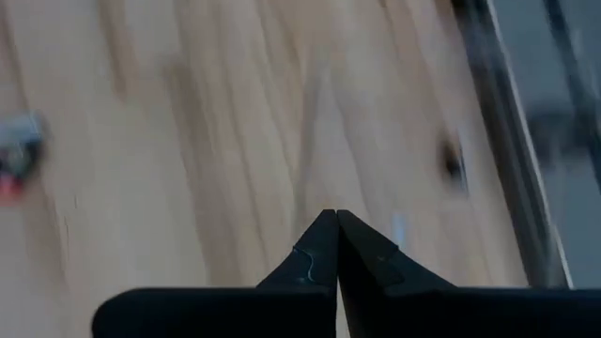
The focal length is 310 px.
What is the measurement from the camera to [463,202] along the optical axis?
273 mm

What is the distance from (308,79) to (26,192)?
0.25 m

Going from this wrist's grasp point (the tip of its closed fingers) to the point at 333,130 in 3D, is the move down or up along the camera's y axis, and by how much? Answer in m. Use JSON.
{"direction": "up", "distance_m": 0.055}

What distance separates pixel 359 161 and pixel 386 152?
0.086ft

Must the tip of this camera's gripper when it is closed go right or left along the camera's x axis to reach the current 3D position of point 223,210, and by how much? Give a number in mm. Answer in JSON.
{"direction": "left", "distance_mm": 78}

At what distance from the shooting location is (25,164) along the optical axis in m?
0.24

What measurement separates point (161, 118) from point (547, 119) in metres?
0.34

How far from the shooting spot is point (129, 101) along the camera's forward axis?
10.13 inches

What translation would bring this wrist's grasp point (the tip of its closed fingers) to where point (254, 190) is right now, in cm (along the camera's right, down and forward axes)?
(-5.1, -0.2, 15.2)

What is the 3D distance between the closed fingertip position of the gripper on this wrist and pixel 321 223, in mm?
19

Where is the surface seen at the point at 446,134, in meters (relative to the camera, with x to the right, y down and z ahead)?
(0.131, -0.033, 0.275)

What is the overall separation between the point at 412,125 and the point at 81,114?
28.6cm

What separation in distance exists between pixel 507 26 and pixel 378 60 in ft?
0.39

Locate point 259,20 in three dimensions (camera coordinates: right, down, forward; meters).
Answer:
(-0.038, -0.134, 0.269)

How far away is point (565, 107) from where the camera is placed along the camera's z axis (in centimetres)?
27.1

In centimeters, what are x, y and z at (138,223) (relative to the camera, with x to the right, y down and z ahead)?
(-13.6, 4.4, 25.3)

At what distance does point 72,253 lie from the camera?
24.8cm

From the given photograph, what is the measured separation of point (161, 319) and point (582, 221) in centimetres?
35.2

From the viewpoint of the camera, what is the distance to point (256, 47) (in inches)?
10.53

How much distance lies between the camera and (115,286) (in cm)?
24.9

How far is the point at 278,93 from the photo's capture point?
267 mm

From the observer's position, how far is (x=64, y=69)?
0.836 feet
